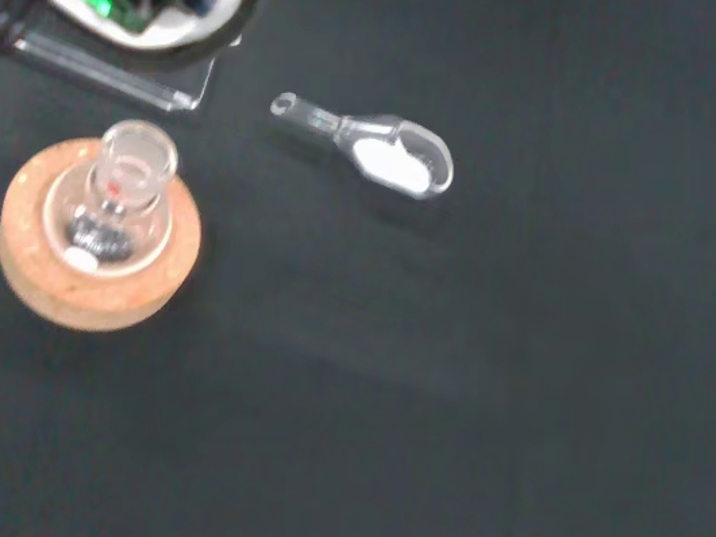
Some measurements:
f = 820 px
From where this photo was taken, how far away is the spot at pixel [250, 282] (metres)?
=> Somewhere near 0.40 metres.
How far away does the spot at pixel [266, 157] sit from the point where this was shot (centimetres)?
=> About 43 centimetres.
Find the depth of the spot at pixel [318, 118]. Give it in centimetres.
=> Close to 44 centimetres.
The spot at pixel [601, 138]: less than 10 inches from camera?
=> no
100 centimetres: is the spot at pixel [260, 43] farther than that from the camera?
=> no
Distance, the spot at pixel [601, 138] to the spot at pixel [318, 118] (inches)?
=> approx 8 inches
